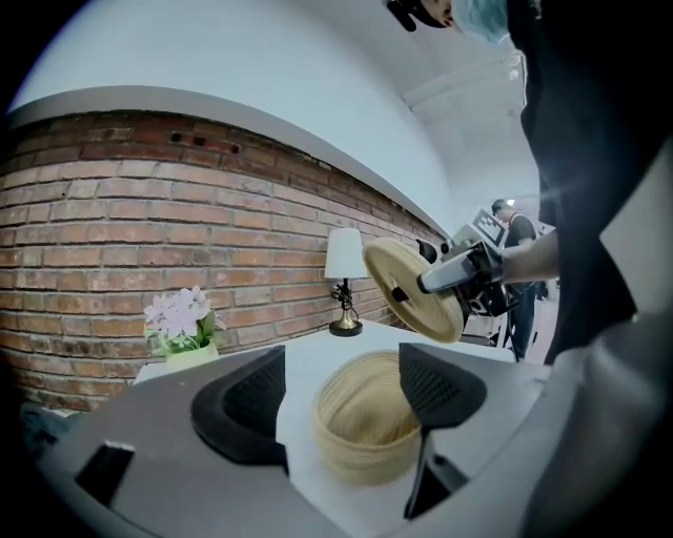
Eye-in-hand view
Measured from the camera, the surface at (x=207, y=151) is 33.1 cm away.
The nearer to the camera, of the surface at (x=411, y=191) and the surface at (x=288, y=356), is the surface at (x=288, y=356).
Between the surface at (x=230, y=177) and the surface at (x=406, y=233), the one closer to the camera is the surface at (x=230, y=177).
